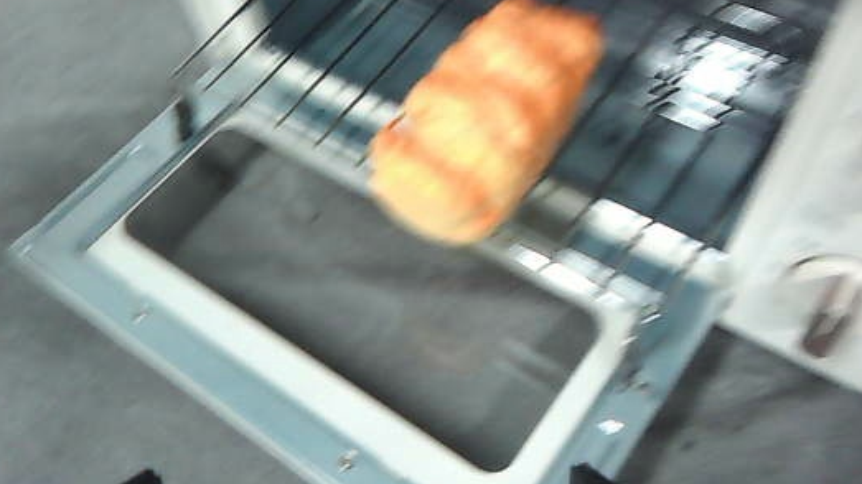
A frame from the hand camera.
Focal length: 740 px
The width of the bread seen at (480, 127) is 6 centimeters.
At its longest, the bread seen at (480, 127) measures roughly 11 centimeters.
Comparing the oven with the bread seen at (480, 127), the nearer to the camera is the bread.
